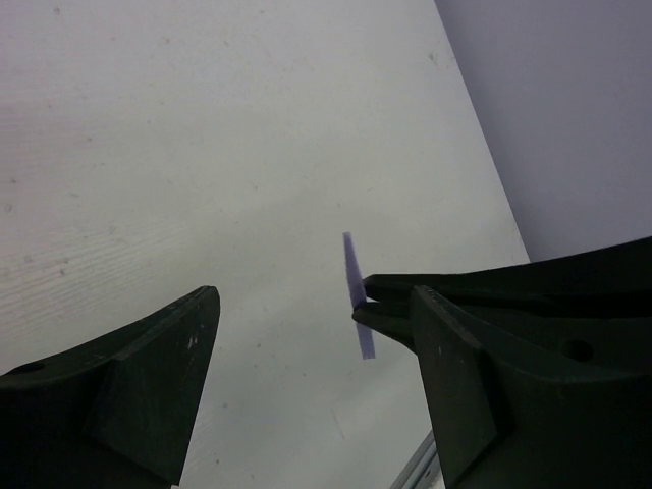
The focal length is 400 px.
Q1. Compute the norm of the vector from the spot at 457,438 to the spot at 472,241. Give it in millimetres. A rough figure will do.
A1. About 553mm

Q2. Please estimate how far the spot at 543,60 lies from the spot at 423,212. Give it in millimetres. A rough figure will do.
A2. About 406mm

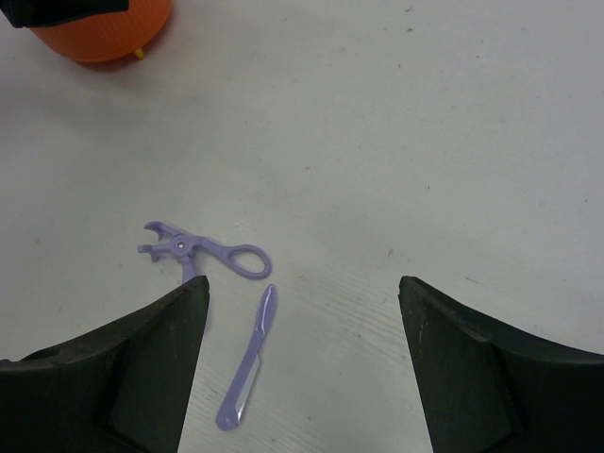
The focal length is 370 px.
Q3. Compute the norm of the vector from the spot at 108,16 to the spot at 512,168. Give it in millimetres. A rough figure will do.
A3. About 376mm

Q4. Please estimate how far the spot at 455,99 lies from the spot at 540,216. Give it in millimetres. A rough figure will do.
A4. About 126mm

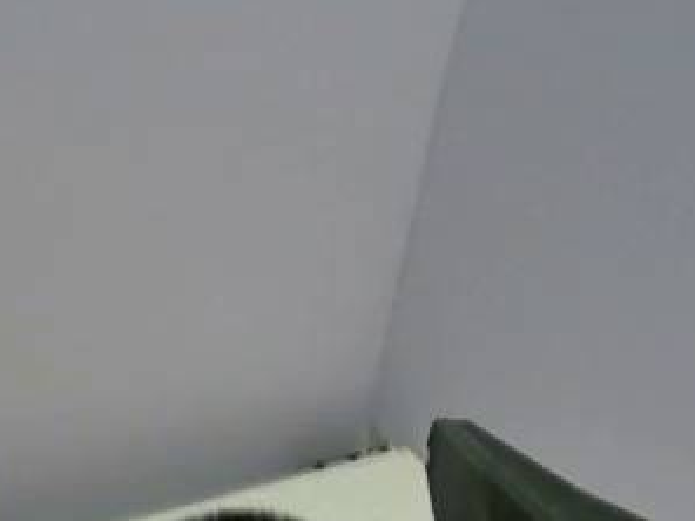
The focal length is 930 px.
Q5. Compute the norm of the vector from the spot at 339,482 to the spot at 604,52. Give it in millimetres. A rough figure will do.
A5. About 318mm

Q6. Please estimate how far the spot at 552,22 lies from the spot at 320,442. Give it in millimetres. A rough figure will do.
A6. About 339mm

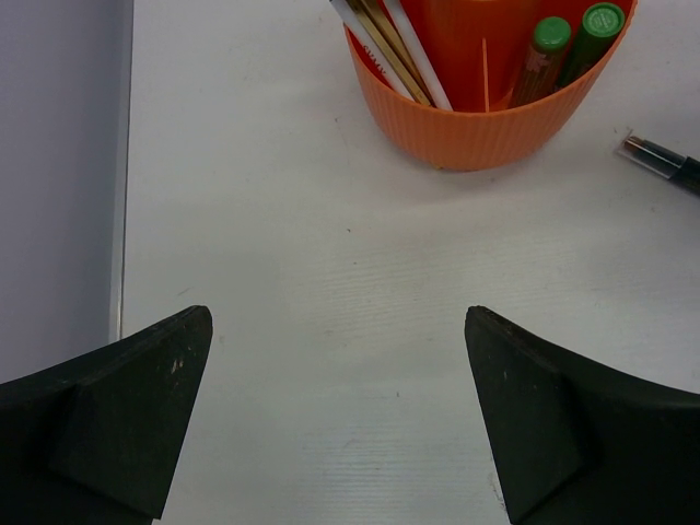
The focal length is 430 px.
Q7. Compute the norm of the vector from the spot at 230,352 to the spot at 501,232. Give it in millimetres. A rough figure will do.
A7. About 207mm

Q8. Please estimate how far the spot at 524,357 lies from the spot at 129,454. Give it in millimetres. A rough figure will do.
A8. About 93mm

